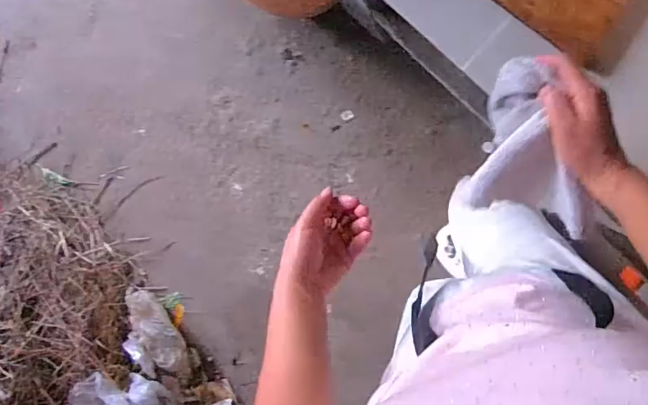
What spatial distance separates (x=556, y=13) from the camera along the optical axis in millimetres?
477

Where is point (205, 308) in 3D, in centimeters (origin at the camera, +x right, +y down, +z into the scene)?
(-36.8, 32.1, 148.1)

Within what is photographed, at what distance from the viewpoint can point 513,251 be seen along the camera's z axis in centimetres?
61.5

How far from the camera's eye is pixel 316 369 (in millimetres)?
445

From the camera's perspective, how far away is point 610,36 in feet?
1.550

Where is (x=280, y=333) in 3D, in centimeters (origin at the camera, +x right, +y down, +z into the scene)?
(-4.5, 12.3, 46.5)

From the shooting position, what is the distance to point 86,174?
4.934ft

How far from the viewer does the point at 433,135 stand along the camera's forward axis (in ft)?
4.132

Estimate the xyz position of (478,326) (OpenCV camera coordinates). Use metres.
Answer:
(0.114, 0.097, 0.364)

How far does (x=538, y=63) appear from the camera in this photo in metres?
0.382

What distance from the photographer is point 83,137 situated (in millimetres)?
1495

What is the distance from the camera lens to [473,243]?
27.60 inches
